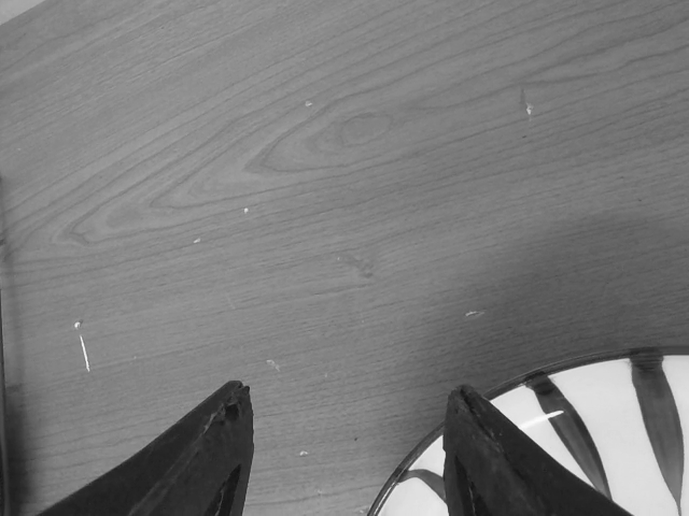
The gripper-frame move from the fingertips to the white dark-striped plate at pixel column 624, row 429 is 0.082 m to the right, 0.030 m down and 0.018 m forward.
